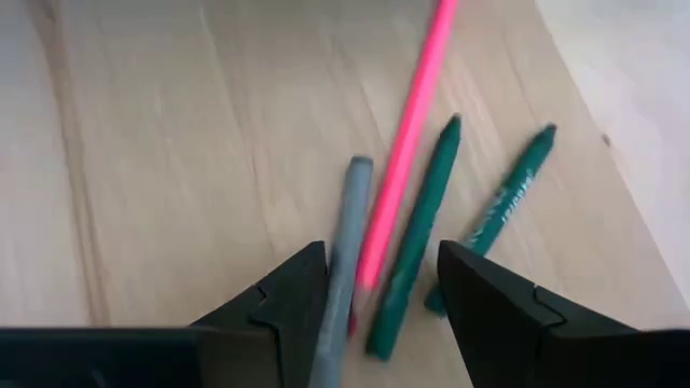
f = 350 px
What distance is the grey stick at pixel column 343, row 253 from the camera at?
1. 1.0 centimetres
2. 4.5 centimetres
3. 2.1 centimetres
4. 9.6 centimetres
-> 4
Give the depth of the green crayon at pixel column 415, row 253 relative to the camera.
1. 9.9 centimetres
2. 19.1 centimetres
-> 1
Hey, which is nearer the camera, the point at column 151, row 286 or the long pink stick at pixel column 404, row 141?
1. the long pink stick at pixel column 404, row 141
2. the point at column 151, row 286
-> 2
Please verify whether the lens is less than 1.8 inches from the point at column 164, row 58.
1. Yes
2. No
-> 2
